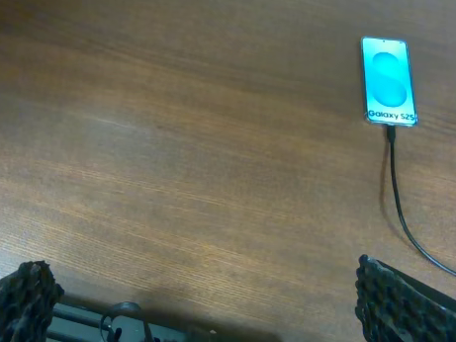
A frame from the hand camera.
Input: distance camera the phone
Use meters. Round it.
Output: roughly 0.46 m
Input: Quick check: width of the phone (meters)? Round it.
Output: roughly 0.07 m
